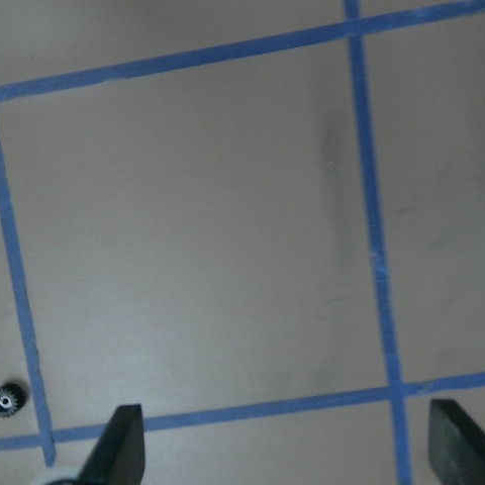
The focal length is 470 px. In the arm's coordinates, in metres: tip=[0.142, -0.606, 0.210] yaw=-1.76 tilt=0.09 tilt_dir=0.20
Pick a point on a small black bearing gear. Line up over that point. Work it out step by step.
Small black bearing gear: pixel (9, 396)
Going straight down, the gripper lands at: (274, 308)
Error right in the picture ≈ -0.212 m
Error up in the picture ≈ -0.066 m
Picture right, in the arm's axes = (cos(yaw), sin(yaw)) = (cos(-1.76), sin(-1.76)) = (-0.188, -0.982)
Picture up, in the arm's axes = (-sin(yaw), cos(yaw)) = (0.982, -0.188)
Move = error right × picture right + error up × picture up = -0.212 × (-0.188, -0.982) + (-0.066) × (0.982, -0.188) = (-0.025, 0.221) m
Target = tip + move = (0.142, -0.606) + (-0.025, 0.221) = (0.117, -0.385) m
Length of the move = √((-0.025)² + 0.221²) = 0.222 m
Lined up already (within 0.02 m)? 0.222 ≥ 0.02, so no
